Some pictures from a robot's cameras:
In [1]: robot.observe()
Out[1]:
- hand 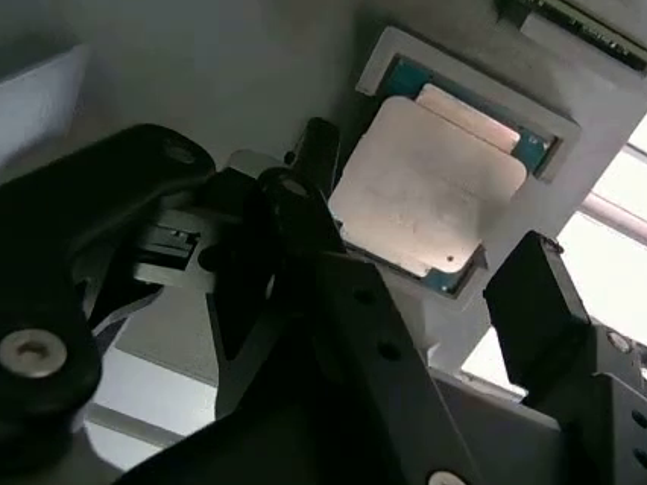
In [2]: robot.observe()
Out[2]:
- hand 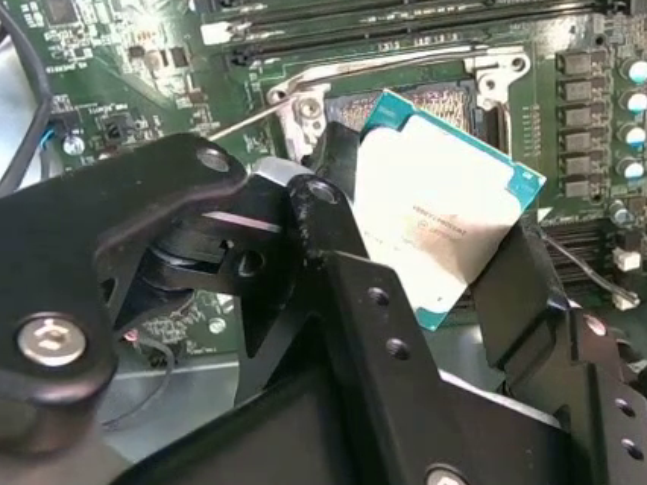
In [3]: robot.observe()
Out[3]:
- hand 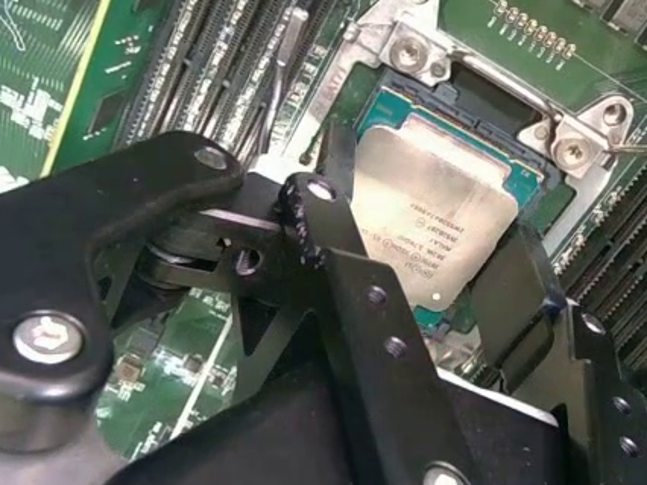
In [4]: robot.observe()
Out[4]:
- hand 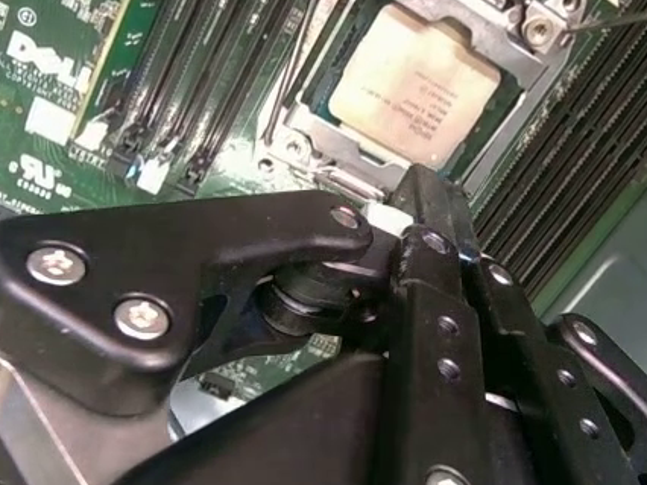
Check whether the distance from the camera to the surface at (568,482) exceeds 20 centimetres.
No
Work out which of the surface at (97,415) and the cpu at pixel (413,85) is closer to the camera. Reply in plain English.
Should be the surface at (97,415).
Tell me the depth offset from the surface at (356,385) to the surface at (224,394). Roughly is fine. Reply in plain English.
By about 17 centimetres.
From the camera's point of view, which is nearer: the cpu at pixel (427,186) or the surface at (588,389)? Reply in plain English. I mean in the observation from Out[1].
It looks like the surface at (588,389) is nearer.
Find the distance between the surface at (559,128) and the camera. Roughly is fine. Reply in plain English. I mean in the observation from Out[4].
19 centimetres or so.
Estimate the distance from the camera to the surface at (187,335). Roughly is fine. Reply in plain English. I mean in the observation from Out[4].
Roughly 7 centimetres.
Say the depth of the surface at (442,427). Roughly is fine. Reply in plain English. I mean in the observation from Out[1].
Depth: 7 centimetres.
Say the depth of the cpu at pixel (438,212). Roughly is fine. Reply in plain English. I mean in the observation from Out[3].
Roughly 14 centimetres from the viewpoint.
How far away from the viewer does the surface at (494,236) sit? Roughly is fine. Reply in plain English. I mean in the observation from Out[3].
Around 14 centimetres.
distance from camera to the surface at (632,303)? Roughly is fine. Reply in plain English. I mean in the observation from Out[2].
Depth: 25 centimetres.
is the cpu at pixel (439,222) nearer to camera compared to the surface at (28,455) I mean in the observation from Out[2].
No
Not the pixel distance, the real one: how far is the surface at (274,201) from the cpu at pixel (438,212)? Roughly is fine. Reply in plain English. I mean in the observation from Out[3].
Roughly 5 centimetres in a straight line.
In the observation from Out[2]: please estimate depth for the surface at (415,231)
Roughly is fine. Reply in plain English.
Approximately 14 centimetres.
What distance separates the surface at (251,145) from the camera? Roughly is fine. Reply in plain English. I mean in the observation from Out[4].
Around 20 centimetres.
